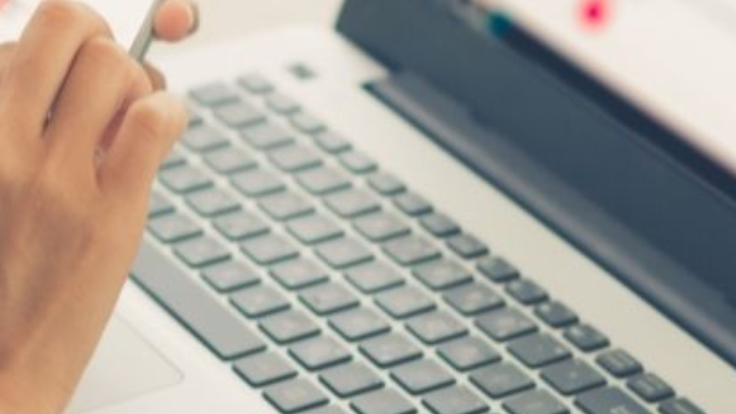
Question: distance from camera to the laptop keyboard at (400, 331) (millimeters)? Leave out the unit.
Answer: 970

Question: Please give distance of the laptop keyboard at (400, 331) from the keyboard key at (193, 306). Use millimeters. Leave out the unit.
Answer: 64

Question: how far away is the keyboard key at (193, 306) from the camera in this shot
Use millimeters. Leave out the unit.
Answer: 979

